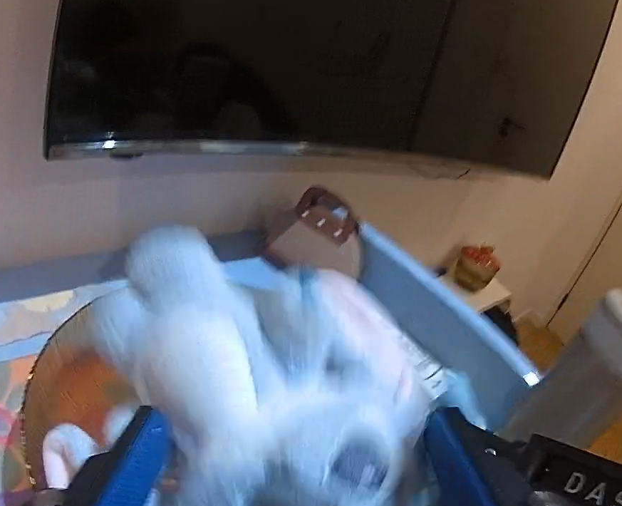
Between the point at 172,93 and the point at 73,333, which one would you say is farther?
the point at 172,93

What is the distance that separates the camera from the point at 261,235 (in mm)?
575

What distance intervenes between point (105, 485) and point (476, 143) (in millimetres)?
630

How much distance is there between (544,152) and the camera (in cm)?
77.8

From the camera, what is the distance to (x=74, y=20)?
0.718 feet

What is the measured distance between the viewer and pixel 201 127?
0.324 m

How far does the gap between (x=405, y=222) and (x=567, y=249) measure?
141.6 centimetres

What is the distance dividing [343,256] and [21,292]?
33.7 centimetres

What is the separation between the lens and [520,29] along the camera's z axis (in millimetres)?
509

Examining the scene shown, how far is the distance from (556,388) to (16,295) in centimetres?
46.3

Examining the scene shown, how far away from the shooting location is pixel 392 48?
0.398 metres

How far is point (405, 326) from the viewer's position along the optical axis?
1.499 ft

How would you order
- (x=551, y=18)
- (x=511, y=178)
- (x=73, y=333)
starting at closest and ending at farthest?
(x=73, y=333), (x=551, y=18), (x=511, y=178)

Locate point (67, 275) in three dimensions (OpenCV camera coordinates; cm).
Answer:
(-24.4, 1.8, 39.2)

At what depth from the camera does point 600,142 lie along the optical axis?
1298 millimetres

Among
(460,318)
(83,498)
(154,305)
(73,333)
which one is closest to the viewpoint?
(83,498)

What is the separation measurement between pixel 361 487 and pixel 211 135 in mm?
301

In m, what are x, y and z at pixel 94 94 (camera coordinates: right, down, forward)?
(-0.143, -0.110, 0.256)

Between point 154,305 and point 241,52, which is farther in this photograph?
point 241,52

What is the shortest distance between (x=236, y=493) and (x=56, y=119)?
265 mm

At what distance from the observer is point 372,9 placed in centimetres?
35.6

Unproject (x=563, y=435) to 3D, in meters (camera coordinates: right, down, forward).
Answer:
(0.185, 0.127, 0.258)
